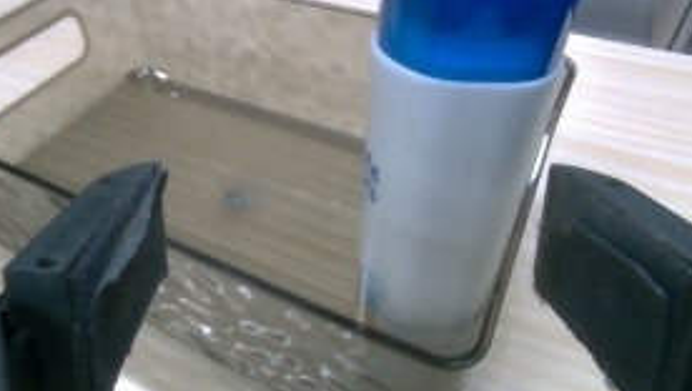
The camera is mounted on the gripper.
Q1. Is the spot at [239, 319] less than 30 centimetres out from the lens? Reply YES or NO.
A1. YES

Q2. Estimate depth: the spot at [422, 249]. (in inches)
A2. 4.7 inches

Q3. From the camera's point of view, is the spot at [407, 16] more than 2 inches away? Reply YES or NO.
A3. YES

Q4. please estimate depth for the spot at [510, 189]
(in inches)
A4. 4.2 inches

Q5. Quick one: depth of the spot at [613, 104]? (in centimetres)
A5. 33.8 centimetres

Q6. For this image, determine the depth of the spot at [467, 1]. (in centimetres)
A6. 8.4 centimetres

